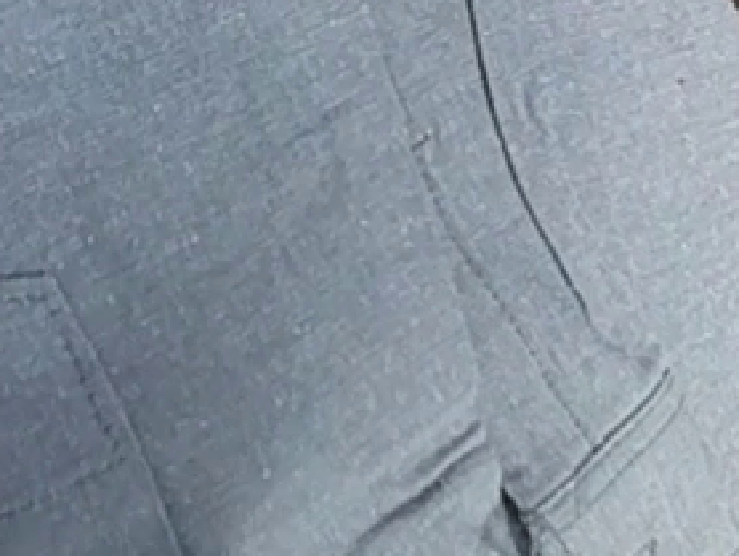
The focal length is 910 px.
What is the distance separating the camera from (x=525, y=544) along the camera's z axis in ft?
0.532

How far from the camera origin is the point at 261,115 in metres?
0.141

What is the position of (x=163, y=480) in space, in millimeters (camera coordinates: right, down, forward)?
(-30, 30, 131)

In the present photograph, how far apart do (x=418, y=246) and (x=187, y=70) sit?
0.160 ft

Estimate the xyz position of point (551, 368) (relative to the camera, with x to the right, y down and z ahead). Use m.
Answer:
(0.035, 0.017, 0.170)

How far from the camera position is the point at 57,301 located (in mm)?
124

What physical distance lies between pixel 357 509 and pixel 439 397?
24 mm

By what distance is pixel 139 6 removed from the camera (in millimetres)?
131

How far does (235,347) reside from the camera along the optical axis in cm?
13.8

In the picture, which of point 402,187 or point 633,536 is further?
point 633,536

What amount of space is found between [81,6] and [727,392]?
0.156 metres

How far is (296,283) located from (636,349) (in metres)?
0.078

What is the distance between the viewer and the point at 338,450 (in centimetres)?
14.5

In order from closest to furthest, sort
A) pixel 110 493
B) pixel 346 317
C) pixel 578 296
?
pixel 110 493 → pixel 346 317 → pixel 578 296

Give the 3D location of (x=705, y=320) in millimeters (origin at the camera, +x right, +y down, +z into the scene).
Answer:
(74, 10, 192)

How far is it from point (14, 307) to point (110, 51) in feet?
0.132

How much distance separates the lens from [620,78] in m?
0.185

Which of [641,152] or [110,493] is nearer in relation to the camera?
[110,493]

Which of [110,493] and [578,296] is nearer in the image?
[110,493]

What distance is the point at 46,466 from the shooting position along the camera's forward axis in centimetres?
12.2

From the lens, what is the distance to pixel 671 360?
0.612ft

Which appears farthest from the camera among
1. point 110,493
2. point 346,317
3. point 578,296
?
point 578,296
